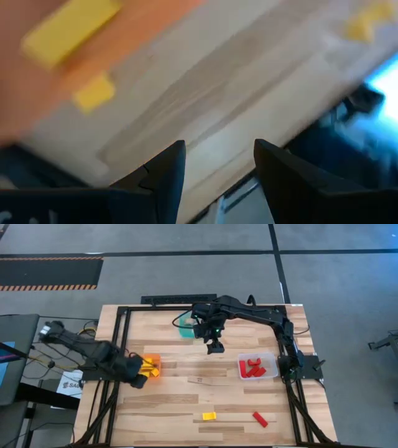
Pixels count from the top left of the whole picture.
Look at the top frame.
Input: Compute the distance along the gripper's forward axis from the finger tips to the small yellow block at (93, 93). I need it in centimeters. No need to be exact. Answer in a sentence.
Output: The axial distance from the jaws to the small yellow block at (93, 93) is 9 cm.
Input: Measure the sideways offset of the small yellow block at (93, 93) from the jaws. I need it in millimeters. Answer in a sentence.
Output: The TCP must translate sideways to align with the small yellow block at (93, 93), by 114 mm to the left.
